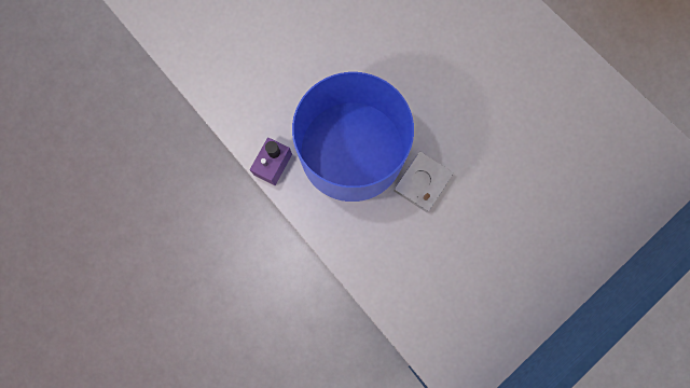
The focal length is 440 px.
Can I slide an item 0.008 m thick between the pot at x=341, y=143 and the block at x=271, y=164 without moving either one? yes
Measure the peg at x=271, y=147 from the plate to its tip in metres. 0.038
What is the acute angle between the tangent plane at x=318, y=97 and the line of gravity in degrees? 0
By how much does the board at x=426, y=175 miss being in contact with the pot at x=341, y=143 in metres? 0.010
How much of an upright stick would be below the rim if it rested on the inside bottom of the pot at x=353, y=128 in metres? 0.147
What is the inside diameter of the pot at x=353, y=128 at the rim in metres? 0.235
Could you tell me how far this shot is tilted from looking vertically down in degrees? 12
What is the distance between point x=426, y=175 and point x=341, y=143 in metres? 0.207
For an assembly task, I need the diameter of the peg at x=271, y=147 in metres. 0.027
